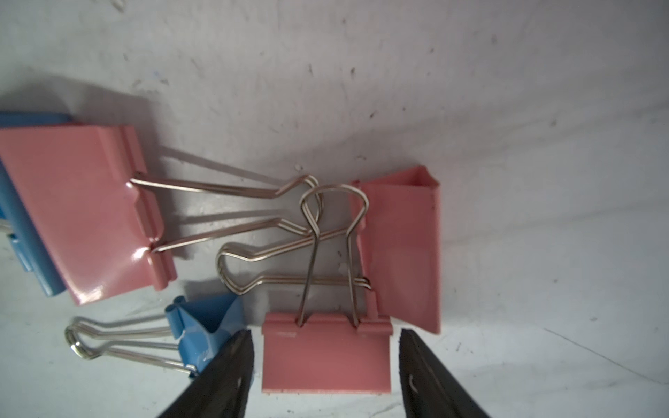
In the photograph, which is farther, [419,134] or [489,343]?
[489,343]

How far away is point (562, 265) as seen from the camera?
0.09 metres

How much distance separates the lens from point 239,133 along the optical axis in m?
0.07

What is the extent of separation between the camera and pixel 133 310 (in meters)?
0.10

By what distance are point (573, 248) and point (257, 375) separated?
0.14 m

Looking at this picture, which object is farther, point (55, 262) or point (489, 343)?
point (489, 343)

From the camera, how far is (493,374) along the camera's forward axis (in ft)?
0.38

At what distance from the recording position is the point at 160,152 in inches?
2.95

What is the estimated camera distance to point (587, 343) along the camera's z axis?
108mm

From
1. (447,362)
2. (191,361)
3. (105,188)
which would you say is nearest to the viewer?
(105,188)

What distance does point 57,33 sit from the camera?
2.46 inches

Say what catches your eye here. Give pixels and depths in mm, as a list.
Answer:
- pink binder clip (326, 358): 93 mm

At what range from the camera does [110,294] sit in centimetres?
7.9

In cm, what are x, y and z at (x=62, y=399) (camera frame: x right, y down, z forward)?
(-13.4, 9.0, 11.8)

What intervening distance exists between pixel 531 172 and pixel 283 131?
0.272 feet

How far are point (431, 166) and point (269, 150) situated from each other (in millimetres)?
53

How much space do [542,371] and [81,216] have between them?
197 millimetres

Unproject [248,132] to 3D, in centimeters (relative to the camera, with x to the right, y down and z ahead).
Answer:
(-2.4, -2.2, 7.3)
